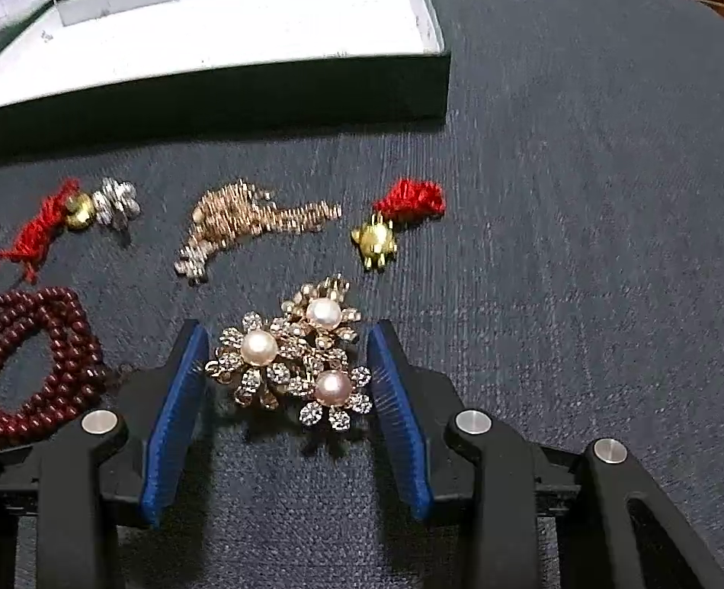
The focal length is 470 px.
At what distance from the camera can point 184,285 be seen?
0.529 ft

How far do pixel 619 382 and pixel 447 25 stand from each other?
252 millimetres

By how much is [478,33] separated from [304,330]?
249 mm

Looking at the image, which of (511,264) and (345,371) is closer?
(345,371)

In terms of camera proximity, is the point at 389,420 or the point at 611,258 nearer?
the point at 389,420

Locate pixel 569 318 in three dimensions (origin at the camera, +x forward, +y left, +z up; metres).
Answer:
(0.148, -0.070, -0.010)

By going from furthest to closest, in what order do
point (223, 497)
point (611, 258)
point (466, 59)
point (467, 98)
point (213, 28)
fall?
point (213, 28)
point (466, 59)
point (467, 98)
point (611, 258)
point (223, 497)

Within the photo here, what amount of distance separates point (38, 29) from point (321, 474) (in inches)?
16.87

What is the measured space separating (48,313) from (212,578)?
0.111 m

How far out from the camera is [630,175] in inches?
7.26

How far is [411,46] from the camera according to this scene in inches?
9.68

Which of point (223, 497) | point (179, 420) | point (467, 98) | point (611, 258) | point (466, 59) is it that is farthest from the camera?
point (466, 59)

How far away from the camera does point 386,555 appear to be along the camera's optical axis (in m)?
0.111

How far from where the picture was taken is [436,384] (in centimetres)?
9.4

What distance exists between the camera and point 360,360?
0.469 feet

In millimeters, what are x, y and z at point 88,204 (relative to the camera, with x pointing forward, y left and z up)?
(180, 121, 37)

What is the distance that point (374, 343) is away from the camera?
0.114 m

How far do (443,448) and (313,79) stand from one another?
164 mm

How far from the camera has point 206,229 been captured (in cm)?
17.0

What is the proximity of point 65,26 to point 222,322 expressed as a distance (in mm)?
391

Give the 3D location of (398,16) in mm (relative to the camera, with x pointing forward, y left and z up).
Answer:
(270, -29, 180)

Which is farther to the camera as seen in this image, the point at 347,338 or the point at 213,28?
the point at 213,28

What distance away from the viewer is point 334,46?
251 mm
